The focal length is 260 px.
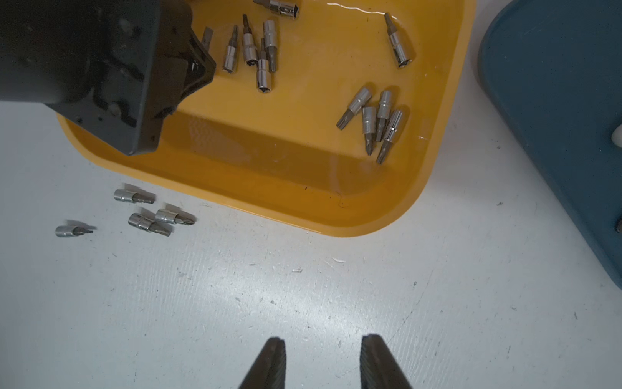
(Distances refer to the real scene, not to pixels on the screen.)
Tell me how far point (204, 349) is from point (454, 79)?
0.27m

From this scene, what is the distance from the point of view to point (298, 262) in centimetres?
22.2

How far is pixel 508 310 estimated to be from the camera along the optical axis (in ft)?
0.69

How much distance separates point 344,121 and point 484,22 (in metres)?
0.12

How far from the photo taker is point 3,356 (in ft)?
0.83

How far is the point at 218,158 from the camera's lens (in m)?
0.22

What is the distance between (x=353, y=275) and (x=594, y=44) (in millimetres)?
230

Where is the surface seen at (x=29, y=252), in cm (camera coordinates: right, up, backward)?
(-28.0, -5.4, -24.0)

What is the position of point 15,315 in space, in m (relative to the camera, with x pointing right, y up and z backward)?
(-0.306, -0.117, -0.248)

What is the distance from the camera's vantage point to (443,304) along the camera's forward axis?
214mm

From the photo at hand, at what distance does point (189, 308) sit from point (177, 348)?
4.0cm

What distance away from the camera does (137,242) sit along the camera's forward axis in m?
0.23

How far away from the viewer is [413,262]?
0.702ft

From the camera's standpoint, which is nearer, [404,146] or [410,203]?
[410,203]

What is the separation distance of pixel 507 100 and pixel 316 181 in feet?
0.49

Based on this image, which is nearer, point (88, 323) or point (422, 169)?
point (422, 169)

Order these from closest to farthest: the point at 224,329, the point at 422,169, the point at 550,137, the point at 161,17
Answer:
the point at 161,17 < the point at 422,169 < the point at 550,137 < the point at 224,329

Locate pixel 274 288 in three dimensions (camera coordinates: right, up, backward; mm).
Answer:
(-33, -77, -225)

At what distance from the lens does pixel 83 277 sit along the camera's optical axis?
0.785 feet

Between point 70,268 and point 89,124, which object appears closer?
point 89,124

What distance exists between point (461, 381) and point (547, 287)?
0.10m

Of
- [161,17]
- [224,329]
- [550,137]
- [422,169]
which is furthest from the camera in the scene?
[224,329]

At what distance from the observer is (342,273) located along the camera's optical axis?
0.720ft
